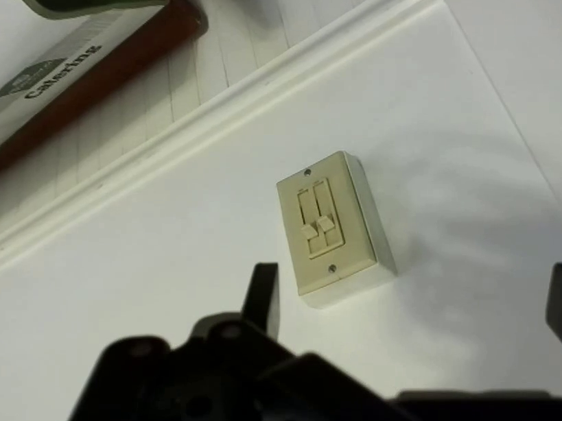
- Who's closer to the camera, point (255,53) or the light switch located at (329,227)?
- The light switch located at (329,227).
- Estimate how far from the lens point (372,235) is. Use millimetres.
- 399mm.
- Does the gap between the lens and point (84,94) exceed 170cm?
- No.
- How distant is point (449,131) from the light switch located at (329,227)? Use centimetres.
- 13.3cm.
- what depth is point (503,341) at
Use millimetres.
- 347mm.
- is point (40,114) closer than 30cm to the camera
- No.
